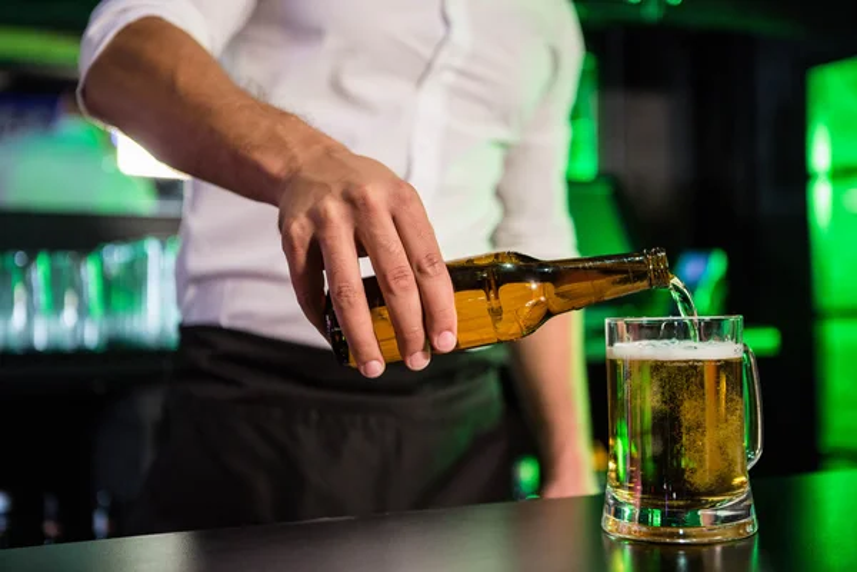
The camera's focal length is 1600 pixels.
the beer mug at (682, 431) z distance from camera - 97 centimetres
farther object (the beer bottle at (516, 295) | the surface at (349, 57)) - the surface at (349, 57)
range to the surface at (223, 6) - 130 centimetres
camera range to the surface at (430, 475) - 153 centimetres
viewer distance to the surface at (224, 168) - 110 centimetres
